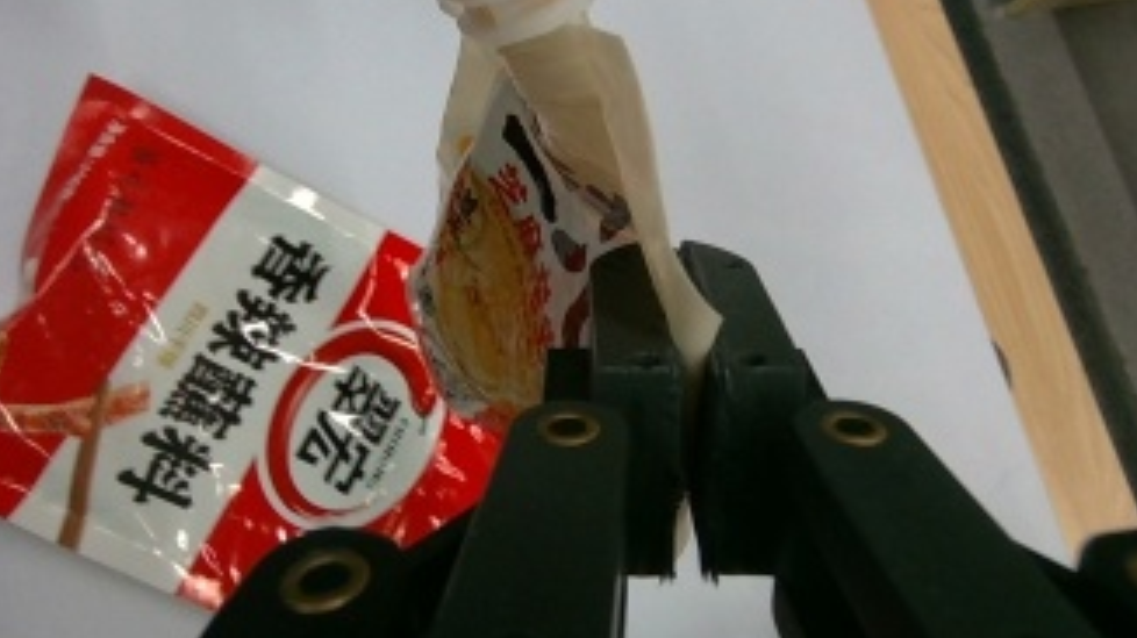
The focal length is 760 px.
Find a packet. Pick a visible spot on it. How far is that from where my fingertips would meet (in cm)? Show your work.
Where the fingertips would meet: pixel (658, 301), depth ≈ 11.2 cm
Packet: pixel (190, 413), depth ≈ 27.9 cm
Forward = object depth − fingertip depth = 27.9 − 11.2 = 16.7 cm
Right of the fingertips ≈ -16.0 cm
Down from the fingertips ≈ 5.1 cm
Distance = √(forward² + right² + down²) = √(16.7² + (-16.0)² + 5.1²) = 23.7 cm
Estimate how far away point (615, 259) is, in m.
0.098
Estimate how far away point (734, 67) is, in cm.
41.8
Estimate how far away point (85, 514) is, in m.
0.258
